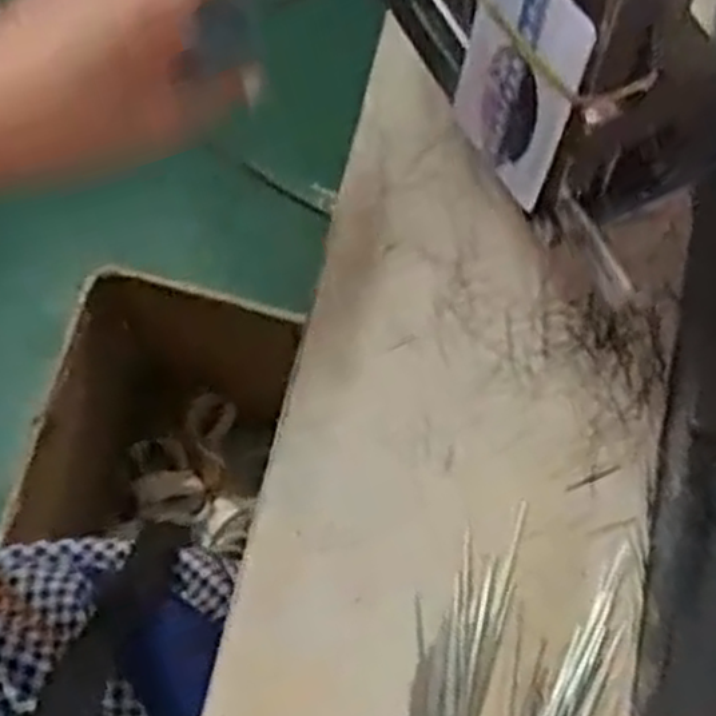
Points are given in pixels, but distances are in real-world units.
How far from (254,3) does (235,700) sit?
0.868 ft

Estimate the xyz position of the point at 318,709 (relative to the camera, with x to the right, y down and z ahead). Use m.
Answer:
(-0.015, 0.135, 0.382)

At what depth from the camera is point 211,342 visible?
1.002 meters

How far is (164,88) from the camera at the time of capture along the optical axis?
404mm

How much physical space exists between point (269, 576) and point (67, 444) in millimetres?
688

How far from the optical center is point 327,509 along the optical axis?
41.3 centimetres

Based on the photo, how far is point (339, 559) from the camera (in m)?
0.405

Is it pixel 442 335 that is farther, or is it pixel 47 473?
pixel 47 473

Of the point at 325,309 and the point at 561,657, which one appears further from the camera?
the point at 325,309

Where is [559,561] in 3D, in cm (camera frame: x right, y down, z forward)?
(8.2, 8.3, 40.7)

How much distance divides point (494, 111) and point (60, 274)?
0.921 meters

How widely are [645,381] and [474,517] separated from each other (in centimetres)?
9.8

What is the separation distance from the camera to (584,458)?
42.4 centimetres

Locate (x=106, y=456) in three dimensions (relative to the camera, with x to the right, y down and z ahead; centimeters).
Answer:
(-25.7, 10.1, 105.0)

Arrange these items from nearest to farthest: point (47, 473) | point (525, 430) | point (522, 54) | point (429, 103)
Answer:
point (522, 54) < point (525, 430) < point (429, 103) < point (47, 473)

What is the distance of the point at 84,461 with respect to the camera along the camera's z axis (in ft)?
3.435

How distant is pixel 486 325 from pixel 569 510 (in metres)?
0.089

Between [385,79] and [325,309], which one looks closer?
[325,309]

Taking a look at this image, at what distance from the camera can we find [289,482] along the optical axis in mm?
416

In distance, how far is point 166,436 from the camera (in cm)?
104.9

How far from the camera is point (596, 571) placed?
0.404 meters

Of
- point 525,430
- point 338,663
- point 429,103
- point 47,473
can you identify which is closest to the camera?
point 338,663

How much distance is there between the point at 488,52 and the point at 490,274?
0.120 meters
